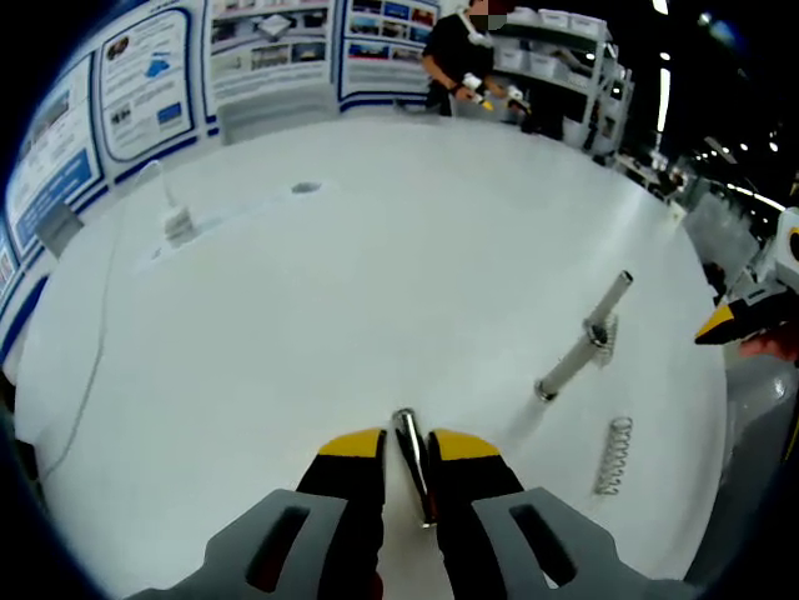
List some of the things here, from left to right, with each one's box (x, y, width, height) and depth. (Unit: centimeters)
1. white plastic bin: [563, 118, 25, 32]; 146.9 cm
2. metal spring: [593, 314, 25, 54]; 15.6 cm

